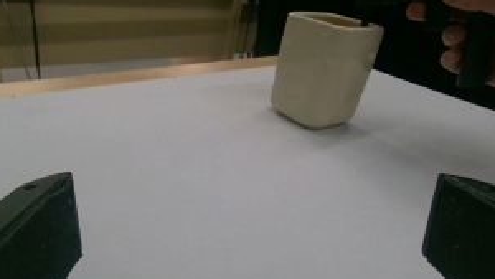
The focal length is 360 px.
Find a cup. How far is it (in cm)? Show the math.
Position in the image: (324, 65)
Endpoints: (277, 58), (365, 82)
Size in pixels = √((365 − 277)² + (82 − 58)²) = 91 px
Actual size ≈ 9.8 cm
Distance = focal length × actual size ÷ size in pixels = 360 × 9.8 ÷ 91 = 38.8 cm
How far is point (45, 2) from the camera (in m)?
1.394
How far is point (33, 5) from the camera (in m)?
1.377
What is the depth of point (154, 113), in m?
0.384
